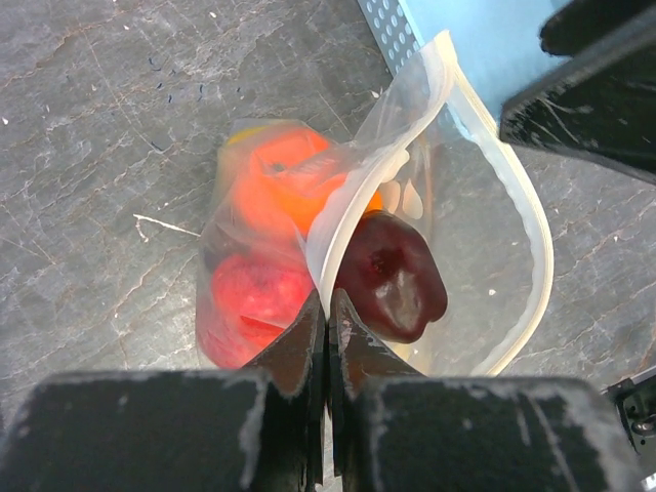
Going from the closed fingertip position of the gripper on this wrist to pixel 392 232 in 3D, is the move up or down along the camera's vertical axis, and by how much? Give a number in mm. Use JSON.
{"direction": "up", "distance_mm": 27}

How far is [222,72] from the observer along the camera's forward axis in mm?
349

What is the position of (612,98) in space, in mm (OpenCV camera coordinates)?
(74, -39, 105)

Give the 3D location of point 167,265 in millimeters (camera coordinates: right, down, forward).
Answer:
(-144, 18, 344)

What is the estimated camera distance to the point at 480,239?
0.396 m

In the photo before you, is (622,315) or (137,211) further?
(622,315)

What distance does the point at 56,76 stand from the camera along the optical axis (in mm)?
324

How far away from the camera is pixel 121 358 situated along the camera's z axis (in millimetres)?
339

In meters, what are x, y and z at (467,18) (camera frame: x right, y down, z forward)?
(0.131, -0.221, 0.387)

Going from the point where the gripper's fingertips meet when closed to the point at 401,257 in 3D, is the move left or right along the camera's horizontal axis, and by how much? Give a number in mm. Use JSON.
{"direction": "right", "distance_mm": 43}

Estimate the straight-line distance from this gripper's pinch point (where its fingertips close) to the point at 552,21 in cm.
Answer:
13.8

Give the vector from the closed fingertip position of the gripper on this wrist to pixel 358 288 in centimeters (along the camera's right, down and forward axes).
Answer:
(1.6, 0.6, 8.3)

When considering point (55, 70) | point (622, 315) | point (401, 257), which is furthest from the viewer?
point (622, 315)

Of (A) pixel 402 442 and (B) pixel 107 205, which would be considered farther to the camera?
(B) pixel 107 205

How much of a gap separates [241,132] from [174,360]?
20.6cm

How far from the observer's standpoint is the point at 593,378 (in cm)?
42.8

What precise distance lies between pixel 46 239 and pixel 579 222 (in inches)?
19.90

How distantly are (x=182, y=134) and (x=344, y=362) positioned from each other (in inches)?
12.46

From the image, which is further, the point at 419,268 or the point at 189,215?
the point at 189,215

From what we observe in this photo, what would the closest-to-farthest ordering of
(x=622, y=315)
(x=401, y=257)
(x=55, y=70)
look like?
1. (x=401, y=257)
2. (x=55, y=70)
3. (x=622, y=315)

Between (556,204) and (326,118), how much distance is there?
25.4 cm

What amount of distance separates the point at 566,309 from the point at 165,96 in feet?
1.452

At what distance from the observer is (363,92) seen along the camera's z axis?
37.2 centimetres

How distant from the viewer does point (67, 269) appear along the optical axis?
330mm

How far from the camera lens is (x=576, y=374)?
1.390ft

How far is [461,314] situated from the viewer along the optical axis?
39.7cm

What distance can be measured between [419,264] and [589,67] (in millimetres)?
153
